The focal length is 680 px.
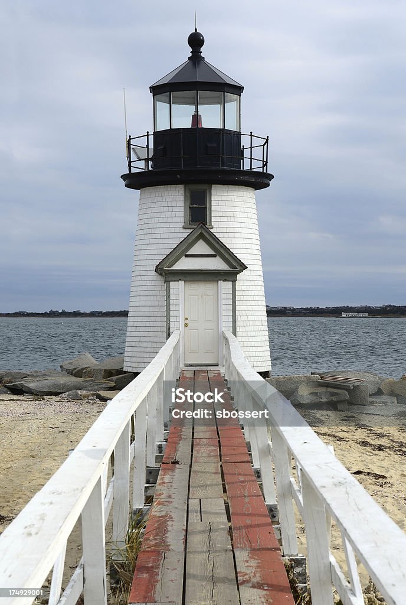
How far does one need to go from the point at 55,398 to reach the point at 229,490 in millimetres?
15121

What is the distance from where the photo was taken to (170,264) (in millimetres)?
16172

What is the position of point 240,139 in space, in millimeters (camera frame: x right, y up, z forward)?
(958, 4155, 17281)

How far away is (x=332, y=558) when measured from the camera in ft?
10.7

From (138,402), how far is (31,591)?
2.81 metres

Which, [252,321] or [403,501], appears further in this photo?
[252,321]

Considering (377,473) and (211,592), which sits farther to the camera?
(377,473)

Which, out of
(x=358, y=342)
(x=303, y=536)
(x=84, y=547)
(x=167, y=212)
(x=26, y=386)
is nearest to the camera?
(x=84, y=547)

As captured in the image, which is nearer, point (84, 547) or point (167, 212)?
point (84, 547)

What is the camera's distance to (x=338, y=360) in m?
48.4

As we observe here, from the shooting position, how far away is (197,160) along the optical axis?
16.6 metres

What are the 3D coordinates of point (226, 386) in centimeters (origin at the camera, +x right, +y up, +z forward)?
(44, -154, 1250)

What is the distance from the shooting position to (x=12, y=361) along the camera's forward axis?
161 feet

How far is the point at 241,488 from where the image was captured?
17.0 feet

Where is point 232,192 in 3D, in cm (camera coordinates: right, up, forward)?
(75, 278, 1711)

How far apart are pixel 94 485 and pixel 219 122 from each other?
14.9 metres

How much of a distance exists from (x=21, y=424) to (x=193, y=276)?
205 inches

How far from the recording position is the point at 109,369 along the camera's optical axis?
24.1 metres

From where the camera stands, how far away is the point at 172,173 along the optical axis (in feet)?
54.5

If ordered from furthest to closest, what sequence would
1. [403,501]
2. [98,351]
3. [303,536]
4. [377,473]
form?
[98,351] > [377,473] > [403,501] > [303,536]

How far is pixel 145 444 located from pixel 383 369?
1457 inches

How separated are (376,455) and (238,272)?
590cm

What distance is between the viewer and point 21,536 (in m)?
2.01
